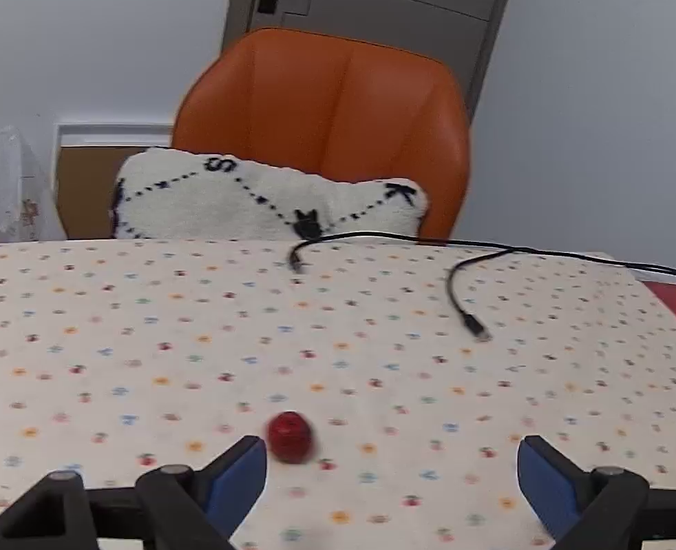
I'd like the distance from the camera to the spot at column 491, row 76.
Options: 4.907 metres | 1.628 metres | 2.827 metres | 8.517 metres
1.628 metres
So how far away from us is the spot at column 593, row 516 in this picture?
Options: 0.039 metres | 0.074 metres | 0.142 metres
0.074 metres
The spot at column 146, row 184 and the spot at column 164, row 410: distance?
Options: 0.542 metres | 0.252 metres
0.542 metres
Estimate the camera's range to the spot at column 2, row 350.
Options: 0.151 metres | 0.264 metres | 0.461 metres
0.264 metres
What distance is the spot at column 482, row 363 from the camera at?
Options: 0.516 metres | 0.340 metres
0.340 metres
what depth is the spot at column 146, row 184 at
Options: 1.164 metres | 0.718 metres
0.718 metres
What's the camera depth reading for the spot at column 164, row 410?
Options: 0.431 metres | 0.254 metres | 0.730 metres | 0.150 metres
0.254 metres
